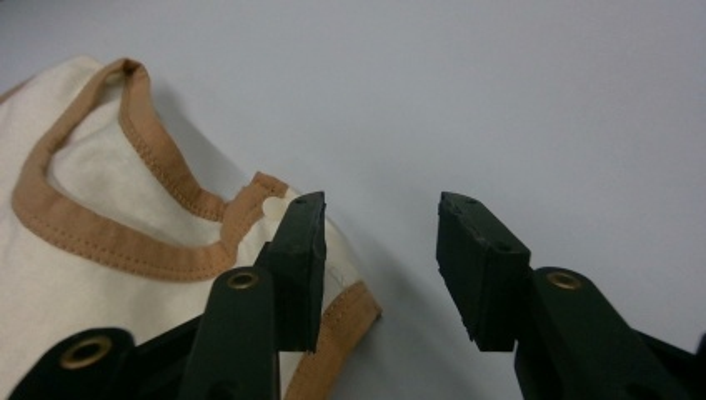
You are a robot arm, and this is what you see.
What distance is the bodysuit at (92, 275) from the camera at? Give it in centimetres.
10.6 cm
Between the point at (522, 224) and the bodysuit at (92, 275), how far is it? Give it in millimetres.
142 mm
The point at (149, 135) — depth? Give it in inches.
4.9 in
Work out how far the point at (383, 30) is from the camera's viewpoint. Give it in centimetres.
19.0 cm
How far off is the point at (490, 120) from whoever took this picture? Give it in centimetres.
15.7 cm
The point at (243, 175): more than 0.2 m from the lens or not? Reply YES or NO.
NO
